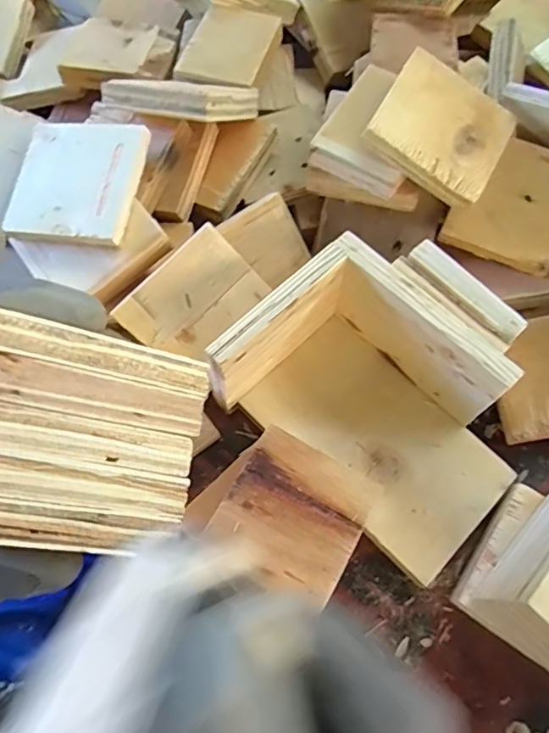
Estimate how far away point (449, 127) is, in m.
0.365
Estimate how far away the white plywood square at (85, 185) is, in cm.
38.0
